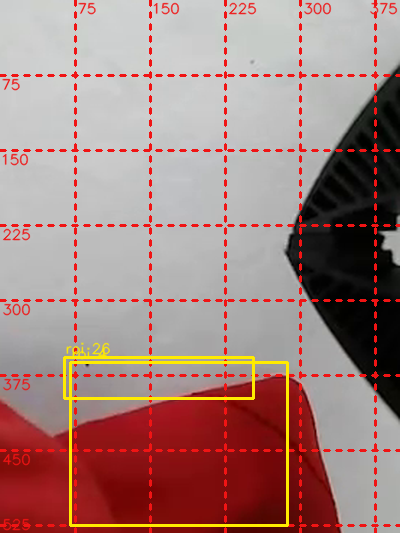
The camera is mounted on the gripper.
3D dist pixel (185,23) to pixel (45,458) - 105 millimetres
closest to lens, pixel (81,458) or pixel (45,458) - Pixel (45,458)
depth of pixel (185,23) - 155 millimetres
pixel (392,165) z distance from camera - 99 millimetres
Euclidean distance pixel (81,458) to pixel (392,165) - 80 millimetres
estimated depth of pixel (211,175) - 160 millimetres
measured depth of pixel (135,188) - 150 millimetres
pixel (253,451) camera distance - 141 millimetres
